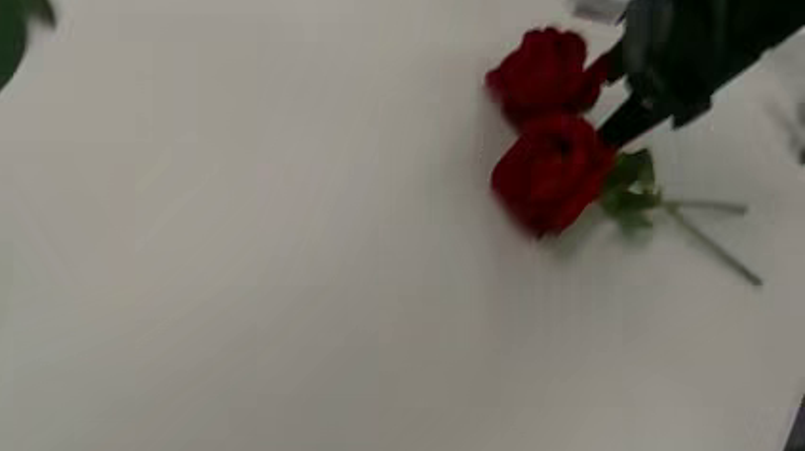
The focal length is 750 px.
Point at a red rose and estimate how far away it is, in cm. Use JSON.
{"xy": [552, 174], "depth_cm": 51.7}
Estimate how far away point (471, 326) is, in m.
0.512
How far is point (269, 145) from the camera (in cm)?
50.2
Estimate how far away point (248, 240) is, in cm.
46.4
